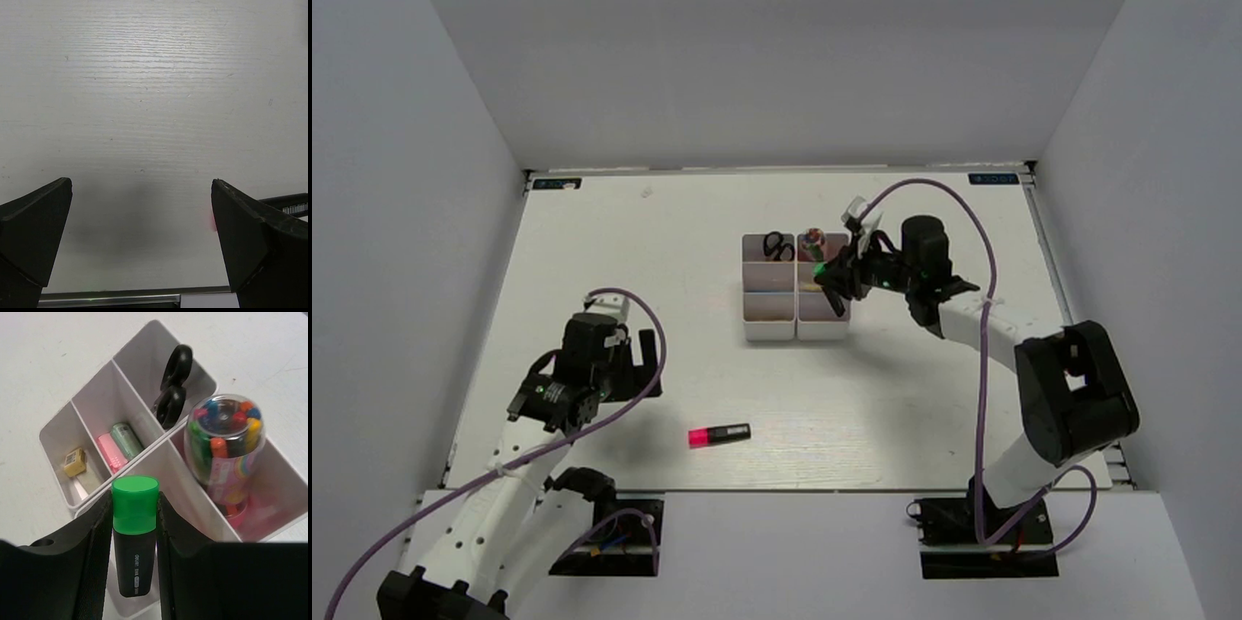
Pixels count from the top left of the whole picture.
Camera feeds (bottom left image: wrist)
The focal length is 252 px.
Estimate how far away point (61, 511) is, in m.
0.293
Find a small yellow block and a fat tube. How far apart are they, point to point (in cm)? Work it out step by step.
Small yellow block: at (76, 461), depth ≈ 28.1 cm
Fat tube: at (227, 452), depth ≈ 14.0 cm
Difference in the image plane ≈ 12.4 cm
Depth difference = 28.1 - 14.0 = 14.1 cm
Straight-line distance = sqrt(difference in the image plane^2 + depth difference^2) = sqrt(12.4^2 + 14.1^2) = 18.8 cm
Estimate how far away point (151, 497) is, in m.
0.135
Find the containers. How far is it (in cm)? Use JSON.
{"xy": [94, 402], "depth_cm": 25.7}
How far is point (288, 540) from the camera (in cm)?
26.1
